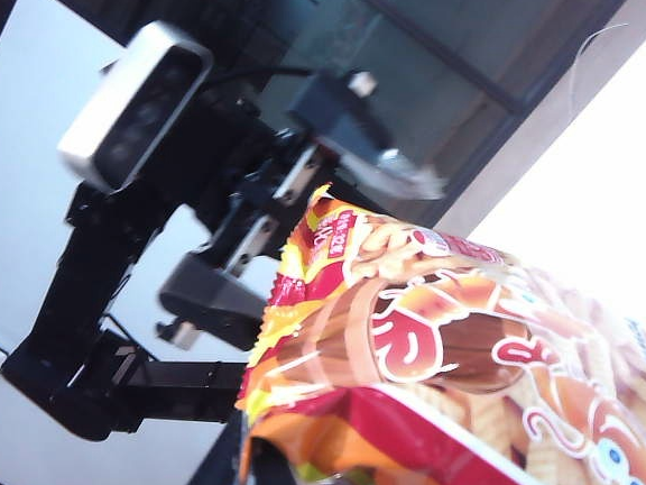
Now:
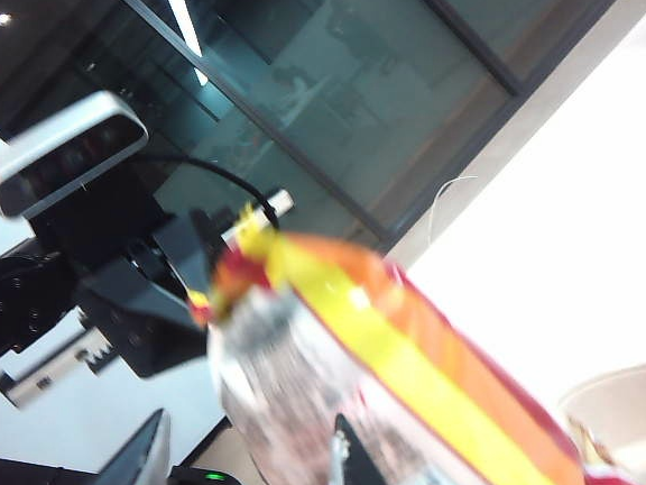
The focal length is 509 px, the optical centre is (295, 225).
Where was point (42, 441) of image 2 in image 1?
hidden
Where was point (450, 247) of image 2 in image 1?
[621, 95]
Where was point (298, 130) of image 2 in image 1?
[407, 0]
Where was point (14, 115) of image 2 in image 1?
[122, 31]
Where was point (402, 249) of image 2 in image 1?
[536, 123]
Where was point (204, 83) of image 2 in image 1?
out of view
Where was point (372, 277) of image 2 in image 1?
moved
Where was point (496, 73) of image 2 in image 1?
out of view
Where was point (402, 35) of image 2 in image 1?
out of view
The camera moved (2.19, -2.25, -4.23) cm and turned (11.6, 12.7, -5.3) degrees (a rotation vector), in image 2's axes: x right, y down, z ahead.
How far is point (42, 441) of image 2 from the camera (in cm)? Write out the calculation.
In image 1: hidden, so can't triangulate
Depth: about 95.7 cm
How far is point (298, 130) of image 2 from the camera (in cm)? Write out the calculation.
In image 1: (407, 0)
Lens distortion: small
Without the rotation = (407, 0) rotated by (-11.6, -12.7, 5.3) degrees = (303, 124)
Disparity in y = 124 - 130 = -6 px, too small to triangulate
Depth: about 282.9 cm
